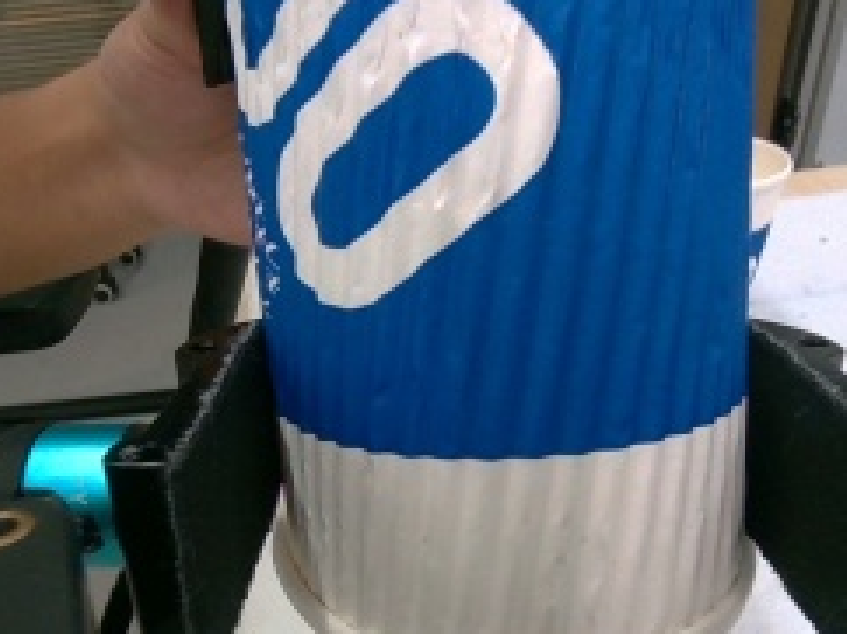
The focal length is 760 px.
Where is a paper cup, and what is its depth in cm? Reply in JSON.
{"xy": [498, 159], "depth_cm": 7.1}
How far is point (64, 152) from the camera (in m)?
0.278
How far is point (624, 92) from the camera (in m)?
0.070
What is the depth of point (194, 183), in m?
0.268
